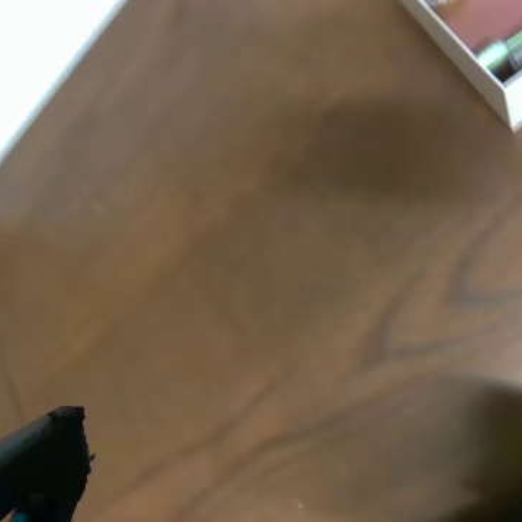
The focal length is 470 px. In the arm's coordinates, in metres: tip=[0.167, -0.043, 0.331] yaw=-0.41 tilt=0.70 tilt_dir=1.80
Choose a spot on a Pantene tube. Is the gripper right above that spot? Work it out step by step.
Pantene tube: pixel (506, 57)
Going straight down, the gripper lands at: (479, 335)
Offset right in the image ~ 0.028 m
Offset up in the image ~ 0.230 m
Image right, in the arm's axes = (cos(yaw), sin(yaw)) = (cos(-0.41), sin(-0.41)) = (0.917, -0.399)
Image up, in the arm's axes = (-sin(yaw), cos(yaw)) = (0.399, 0.917)
Move = offset right * image right + offset up * image up = 0.028 * (0.917, -0.399) + 0.230 * (0.399, 0.917) = (0.117, 0.200) m
Goal = tip + move = (0.167, -0.043) + (0.117, 0.200) = (0.284, 0.157) m
Distance to move = sqrt(0.117**2 + 0.200**2) = 0.232 m
Lined up (within 0.02 m)? 0.232 >= 0.02, so no
